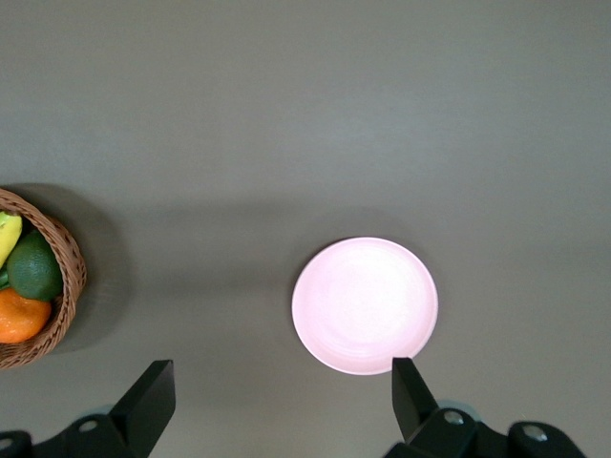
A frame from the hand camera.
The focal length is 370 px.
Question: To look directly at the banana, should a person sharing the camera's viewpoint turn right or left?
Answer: left

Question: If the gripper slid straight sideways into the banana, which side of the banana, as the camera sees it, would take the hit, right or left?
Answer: right

